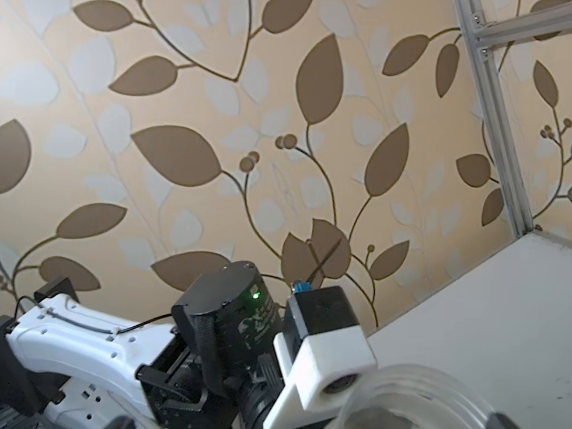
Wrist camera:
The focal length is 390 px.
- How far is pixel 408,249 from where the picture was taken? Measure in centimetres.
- 85.6cm
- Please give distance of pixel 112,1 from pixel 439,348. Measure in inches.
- 30.9in
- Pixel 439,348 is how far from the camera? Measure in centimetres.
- 69.9cm
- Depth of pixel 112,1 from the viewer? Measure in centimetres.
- 64.7cm
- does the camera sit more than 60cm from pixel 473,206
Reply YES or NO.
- YES
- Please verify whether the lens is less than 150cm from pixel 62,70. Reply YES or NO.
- YES
